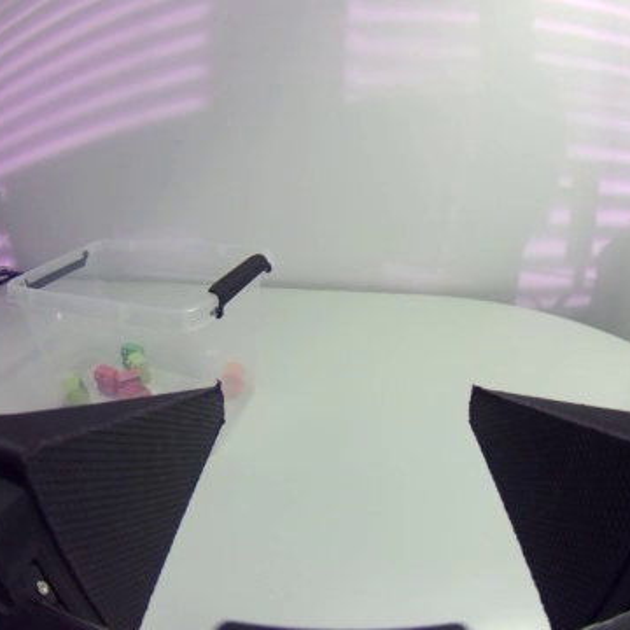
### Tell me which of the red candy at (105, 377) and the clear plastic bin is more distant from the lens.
the red candy

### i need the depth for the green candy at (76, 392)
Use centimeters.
38.5 cm

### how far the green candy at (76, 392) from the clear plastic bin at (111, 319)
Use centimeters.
18.7 cm

